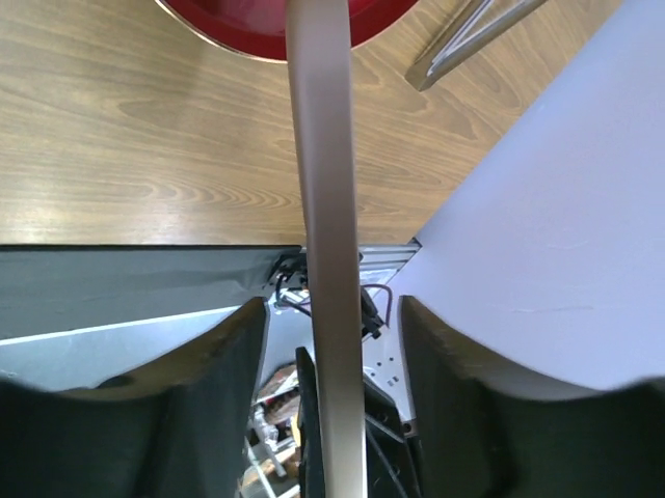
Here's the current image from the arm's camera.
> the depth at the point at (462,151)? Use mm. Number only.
655
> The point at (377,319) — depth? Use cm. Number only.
56.2
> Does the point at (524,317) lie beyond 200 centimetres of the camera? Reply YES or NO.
NO
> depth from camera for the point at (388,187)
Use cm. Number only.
59.7
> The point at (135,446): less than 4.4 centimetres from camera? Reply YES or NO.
NO
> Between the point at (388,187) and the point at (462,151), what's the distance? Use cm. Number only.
15.6
